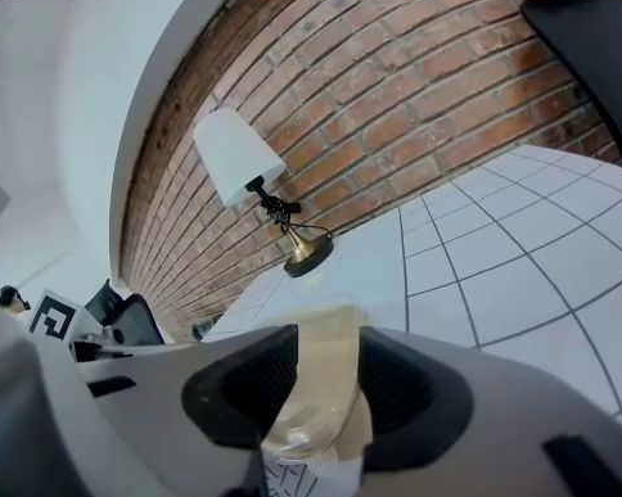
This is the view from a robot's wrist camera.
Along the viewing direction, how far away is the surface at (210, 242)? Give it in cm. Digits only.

73.6

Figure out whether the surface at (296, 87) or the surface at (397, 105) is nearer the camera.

surface at (397, 105)

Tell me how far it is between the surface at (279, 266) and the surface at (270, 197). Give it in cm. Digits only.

23.9

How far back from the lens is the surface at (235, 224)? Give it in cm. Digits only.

62.9

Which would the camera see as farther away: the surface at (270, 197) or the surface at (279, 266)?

surface at (279, 266)

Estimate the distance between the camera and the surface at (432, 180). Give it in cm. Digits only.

35.5

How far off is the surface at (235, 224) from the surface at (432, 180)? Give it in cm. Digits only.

58.4

